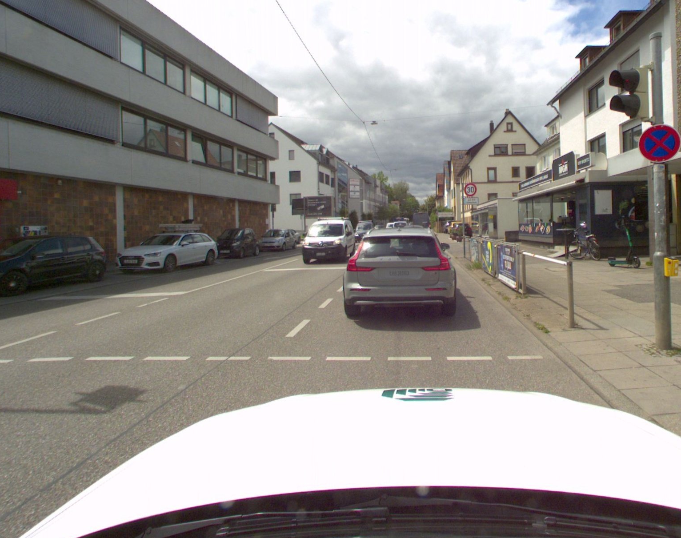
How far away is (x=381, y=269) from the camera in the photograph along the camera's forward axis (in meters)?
6.37

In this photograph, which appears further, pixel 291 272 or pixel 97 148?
pixel 97 148

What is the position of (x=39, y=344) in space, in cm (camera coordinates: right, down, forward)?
(-393, 95, 667)

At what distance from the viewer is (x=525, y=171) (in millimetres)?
44238

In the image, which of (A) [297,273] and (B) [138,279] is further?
(B) [138,279]

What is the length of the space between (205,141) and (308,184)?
34.3 meters

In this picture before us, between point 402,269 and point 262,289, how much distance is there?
5.40m

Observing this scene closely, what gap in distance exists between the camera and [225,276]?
14862 millimetres

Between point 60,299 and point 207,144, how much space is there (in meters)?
17.5

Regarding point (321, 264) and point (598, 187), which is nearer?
point (598, 187)

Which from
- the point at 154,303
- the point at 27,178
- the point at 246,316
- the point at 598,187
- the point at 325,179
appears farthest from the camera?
the point at 325,179

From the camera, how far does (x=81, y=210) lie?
18926mm

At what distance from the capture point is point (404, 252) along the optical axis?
802cm

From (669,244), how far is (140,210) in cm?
2252

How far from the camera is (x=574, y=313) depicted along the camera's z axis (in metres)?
6.28

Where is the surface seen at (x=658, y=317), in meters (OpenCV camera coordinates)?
(4.55, 0.70, 5.60)

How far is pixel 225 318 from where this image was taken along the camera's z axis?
25.3ft

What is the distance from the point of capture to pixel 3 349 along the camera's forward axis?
6549 mm

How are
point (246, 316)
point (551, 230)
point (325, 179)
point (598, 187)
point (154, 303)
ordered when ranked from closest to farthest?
point (246, 316) < point (154, 303) < point (598, 187) < point (551, 230) < point (325, 179)

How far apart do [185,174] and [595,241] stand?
20369 mm

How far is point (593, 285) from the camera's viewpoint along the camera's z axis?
28.6 feet

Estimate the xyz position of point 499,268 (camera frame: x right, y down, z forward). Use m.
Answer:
(3.96, 0.00, 10.21)

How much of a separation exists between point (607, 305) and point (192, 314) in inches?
278
